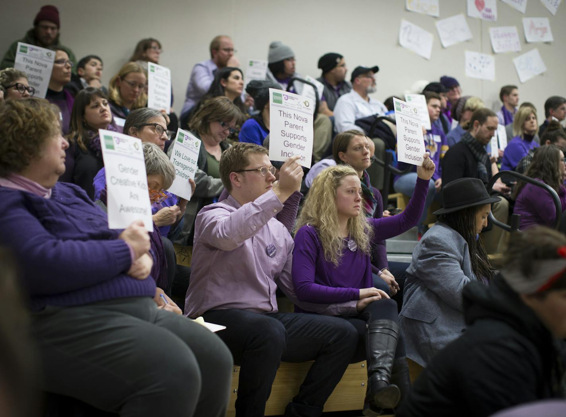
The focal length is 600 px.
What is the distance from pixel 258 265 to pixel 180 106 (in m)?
4.65

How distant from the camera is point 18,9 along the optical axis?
6.18m

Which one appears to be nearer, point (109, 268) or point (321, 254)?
point (109, 268)

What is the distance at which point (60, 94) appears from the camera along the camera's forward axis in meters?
4.78

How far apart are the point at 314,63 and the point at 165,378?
21.1 feet

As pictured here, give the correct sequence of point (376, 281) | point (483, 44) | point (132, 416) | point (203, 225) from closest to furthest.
point (132, 416), point (203, 225), point (376, 281), point (483, 44)

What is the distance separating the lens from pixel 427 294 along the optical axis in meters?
3.03

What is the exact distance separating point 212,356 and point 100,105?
7.70 feet

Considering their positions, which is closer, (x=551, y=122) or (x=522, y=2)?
(x=551, y=122)

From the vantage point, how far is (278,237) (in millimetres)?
2969

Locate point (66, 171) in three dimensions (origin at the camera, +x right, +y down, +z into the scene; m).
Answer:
(-1.35, -0.23, 3.75)

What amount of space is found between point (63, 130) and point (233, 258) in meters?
2.43

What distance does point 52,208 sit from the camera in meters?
1.88

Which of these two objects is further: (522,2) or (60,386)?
(522,2)

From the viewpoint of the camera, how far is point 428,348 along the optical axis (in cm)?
295

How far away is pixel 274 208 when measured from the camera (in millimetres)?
2432

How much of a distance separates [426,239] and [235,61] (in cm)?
386

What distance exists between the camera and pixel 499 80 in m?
8.76

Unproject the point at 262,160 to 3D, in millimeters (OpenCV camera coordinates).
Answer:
(-95, -225, 2842)

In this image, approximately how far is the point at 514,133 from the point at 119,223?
5.68 metres

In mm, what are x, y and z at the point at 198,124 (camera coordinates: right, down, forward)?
(-587, -586, 4191)

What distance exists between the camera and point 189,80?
6.43 metres

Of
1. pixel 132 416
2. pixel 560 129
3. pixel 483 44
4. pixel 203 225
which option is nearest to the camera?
pixel 132 416
